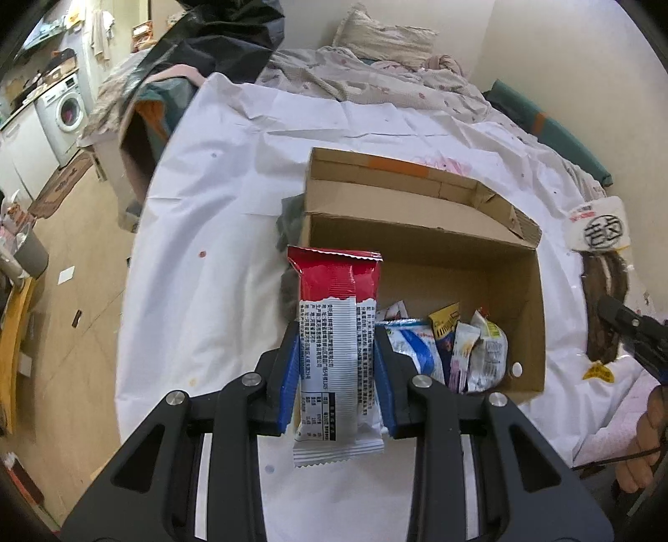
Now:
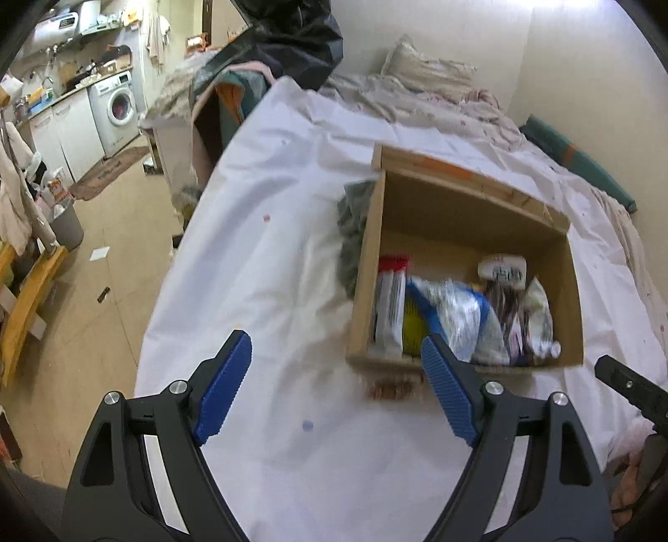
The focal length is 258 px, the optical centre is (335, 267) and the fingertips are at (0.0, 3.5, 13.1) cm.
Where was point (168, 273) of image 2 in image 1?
[121, 329]
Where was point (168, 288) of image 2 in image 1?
[123, 345]
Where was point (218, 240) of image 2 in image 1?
[157, 290]
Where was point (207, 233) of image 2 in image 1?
[146, 284]
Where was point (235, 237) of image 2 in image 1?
[173, 283]
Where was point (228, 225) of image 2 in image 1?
[164, 271]
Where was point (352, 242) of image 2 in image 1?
[291, 274]
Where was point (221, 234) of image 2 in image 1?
[159, 283]
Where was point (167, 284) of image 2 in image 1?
[122, 340]
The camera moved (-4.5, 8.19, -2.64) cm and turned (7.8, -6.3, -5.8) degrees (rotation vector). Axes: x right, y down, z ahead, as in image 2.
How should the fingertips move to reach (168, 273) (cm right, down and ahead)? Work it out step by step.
Same point in image 1: (121, 329)
Lens distortion: too large to triangulate
Estimated depth ≈ 28.2 cm
Right of the camera ≈ -21.5 cm
Down from the camera ≈ 0.8 cm
Offset = (right, down, depth) - fingertips = (-21.5, 0.8, 28.2) - (0.0, 3.5, 13.1) = (-21.5, -2.7, 15.1) cm
Between the fingers? no
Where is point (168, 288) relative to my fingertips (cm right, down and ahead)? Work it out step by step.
Same point in image 1: (123, 345)
Lens distortion: too large to triangulate
Estimated depth ≈ 26.9 cm
Right of the camera ≈ -20.8 cm
Down from the camera ≈ 2.6 cm
Offset = (right, down, depth) - fingertips = (-20.8, 2.6, 26.9) - (0.0, 3.5, 13.1) = (-20.8, -0.9, 13.8) cm
Between the fingers? no
